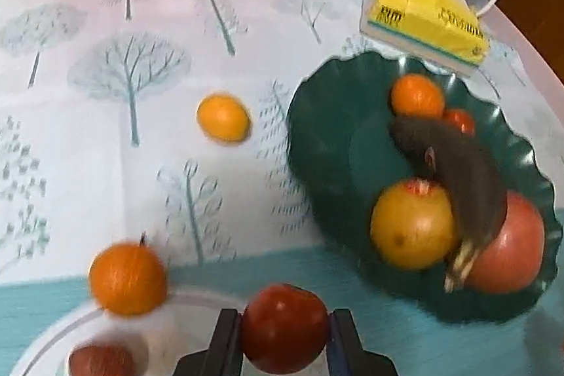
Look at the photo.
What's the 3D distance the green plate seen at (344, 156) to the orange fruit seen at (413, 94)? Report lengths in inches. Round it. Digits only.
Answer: 3
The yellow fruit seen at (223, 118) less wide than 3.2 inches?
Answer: yes
